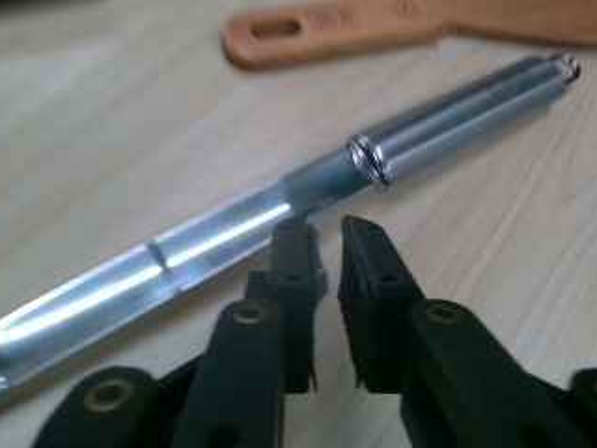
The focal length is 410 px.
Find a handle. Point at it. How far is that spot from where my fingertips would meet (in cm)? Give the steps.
Where the fingertips would meet: pixel (322, 247), depth ≈ 11.2 cm
Handle: pixel (405, 142), depth ≈ 13.7 cm
Forward = object depth - fingertip depth = 13.7 - 11.2 = 2.5 cm
Right of the fingertips ≈ 3.1 cm
Down from the fingertips ≈ -3.4 cm
Distance = sqrt(forward^2 + right^2 + down^2) = sqrt(2.5^2 + 3.1^2 + (-3.4)^2) = 5.2 cm
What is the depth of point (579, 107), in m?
0.175
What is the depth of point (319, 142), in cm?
14.7
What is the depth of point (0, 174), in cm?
12.4
